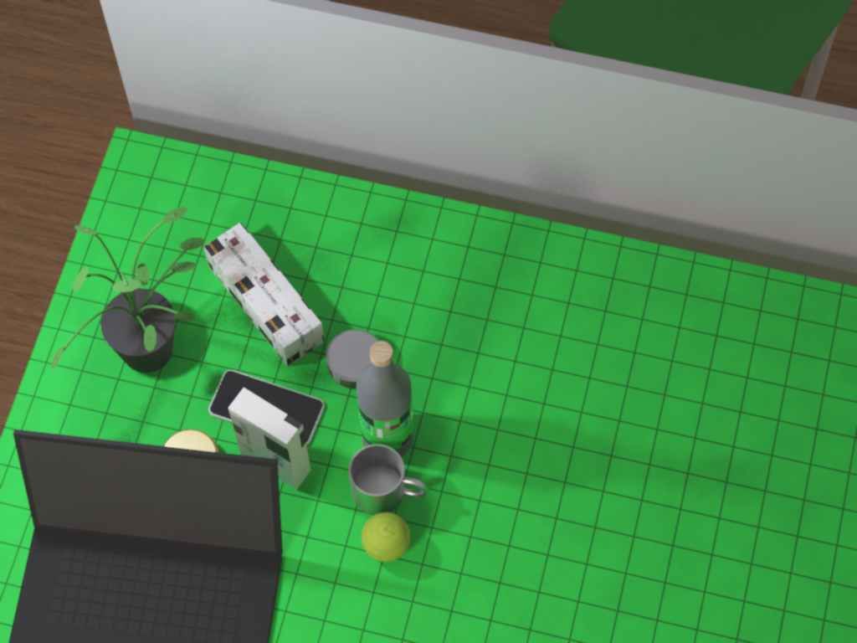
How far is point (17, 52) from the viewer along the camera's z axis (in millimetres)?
4156

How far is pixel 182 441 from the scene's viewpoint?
2.824 meters

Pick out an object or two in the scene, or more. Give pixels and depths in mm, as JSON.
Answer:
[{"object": "bottle", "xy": [385, 401], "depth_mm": 2665}, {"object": "can", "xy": [349, 356], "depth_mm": 2879}]

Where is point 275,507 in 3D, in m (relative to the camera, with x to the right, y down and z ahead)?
(-0.210, 0.256, 2.684)

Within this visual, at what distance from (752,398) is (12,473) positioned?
1.091 m

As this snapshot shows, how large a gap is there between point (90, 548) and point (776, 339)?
3.456 ft

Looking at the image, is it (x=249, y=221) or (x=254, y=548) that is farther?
(x=249, y=221)

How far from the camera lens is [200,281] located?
297.4 centimetres

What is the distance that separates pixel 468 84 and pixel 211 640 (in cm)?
88.2

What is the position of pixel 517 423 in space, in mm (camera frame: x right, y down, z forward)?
(131, 149, 2869)

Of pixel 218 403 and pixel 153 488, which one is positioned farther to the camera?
pixel 218 403

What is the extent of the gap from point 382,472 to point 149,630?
0.401m

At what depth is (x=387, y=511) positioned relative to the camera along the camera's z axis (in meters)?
2.799

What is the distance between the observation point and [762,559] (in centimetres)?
277.5

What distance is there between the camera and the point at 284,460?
2.735 meters

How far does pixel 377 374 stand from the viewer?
2.624 m

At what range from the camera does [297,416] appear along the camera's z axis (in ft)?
9.409

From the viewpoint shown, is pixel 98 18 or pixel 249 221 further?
pixel 98 18
